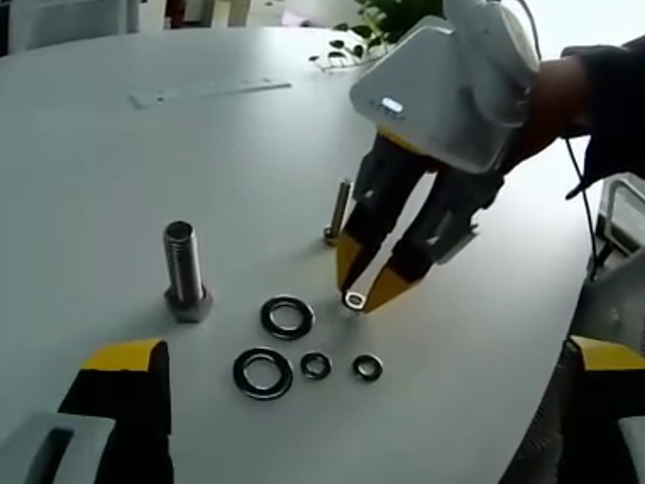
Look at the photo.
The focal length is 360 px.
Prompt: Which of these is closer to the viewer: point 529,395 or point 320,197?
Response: Point 529,395.

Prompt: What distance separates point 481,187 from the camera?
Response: 18.1 centimeters.

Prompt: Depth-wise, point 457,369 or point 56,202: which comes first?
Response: Point 457,369.

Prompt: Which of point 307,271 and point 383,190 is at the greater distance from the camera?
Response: Point 307,271.

